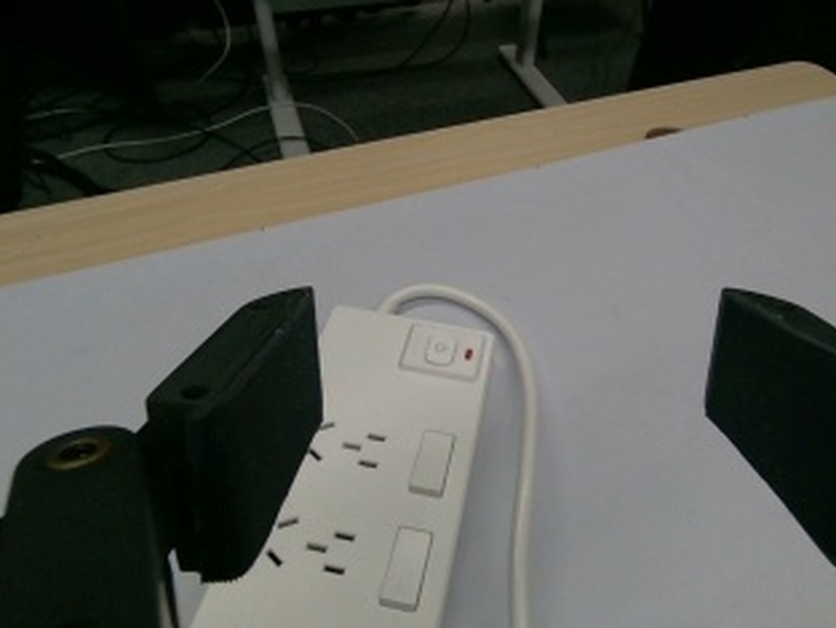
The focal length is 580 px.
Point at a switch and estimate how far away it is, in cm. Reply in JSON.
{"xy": [401, 589], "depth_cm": 21.2}
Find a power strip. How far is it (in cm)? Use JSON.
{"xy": [345, 581], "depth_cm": 21.4}
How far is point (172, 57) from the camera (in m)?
1.86
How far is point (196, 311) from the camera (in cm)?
32.3
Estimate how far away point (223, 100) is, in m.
1.73
